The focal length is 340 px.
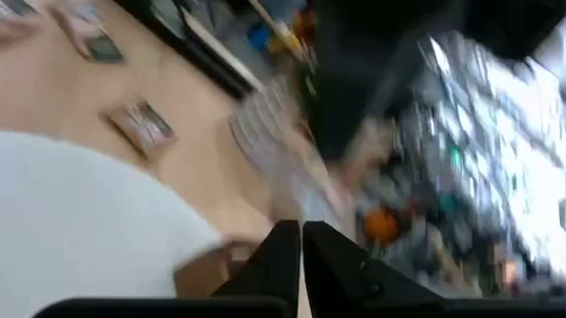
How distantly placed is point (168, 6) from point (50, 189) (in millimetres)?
346

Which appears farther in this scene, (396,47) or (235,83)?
(235,83)

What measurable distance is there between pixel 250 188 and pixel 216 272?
0.638ft

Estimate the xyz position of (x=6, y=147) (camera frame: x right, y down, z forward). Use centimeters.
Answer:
(-17.0, -0.7, 19.8)

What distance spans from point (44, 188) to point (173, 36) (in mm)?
321

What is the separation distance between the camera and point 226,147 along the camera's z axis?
1.464 feet

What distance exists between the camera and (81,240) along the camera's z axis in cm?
20.7

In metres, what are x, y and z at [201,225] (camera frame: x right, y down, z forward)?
(-0.078, 0.063, 0.317)

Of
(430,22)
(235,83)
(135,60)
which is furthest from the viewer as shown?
(235,83)

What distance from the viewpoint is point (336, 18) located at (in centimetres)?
15.4

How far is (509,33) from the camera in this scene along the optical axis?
0.585 feet

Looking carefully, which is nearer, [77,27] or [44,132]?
[44,132]

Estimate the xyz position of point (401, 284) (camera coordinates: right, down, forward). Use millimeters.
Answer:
(22, 23, 63)

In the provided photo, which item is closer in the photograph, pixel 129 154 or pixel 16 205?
pixel 16 205

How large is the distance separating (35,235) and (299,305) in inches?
11.13

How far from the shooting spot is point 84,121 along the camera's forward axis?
0.26m

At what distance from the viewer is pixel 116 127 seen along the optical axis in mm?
291

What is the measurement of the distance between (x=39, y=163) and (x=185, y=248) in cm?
12.8

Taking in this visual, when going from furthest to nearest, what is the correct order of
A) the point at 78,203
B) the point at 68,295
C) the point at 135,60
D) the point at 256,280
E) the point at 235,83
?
the point at 235,83 → the point at 135,60 → the point at 78,203 → the point at 68,295 → the point at 256,280

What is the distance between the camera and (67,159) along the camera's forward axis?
9.08 inches

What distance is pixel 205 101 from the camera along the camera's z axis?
46.3cm

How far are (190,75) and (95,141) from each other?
232 mm

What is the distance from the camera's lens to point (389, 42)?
0.15m
